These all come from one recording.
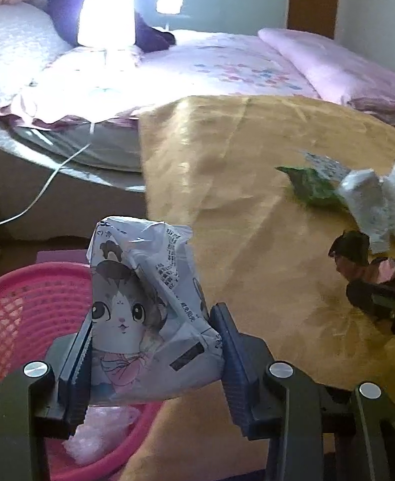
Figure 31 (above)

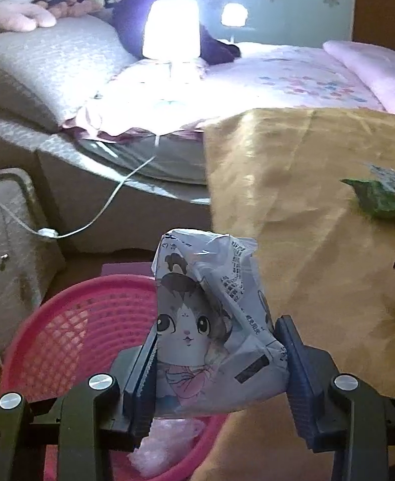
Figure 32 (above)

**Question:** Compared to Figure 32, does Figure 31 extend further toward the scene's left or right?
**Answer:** Right

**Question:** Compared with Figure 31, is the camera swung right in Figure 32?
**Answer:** No

